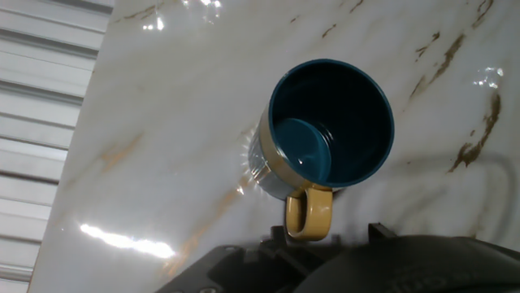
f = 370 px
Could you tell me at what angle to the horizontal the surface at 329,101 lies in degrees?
about 87 deg
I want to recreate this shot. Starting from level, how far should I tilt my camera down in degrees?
about 72 deg
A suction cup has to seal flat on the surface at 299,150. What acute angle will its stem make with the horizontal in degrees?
about 87 deg
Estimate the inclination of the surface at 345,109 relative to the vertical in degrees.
about 4 deg
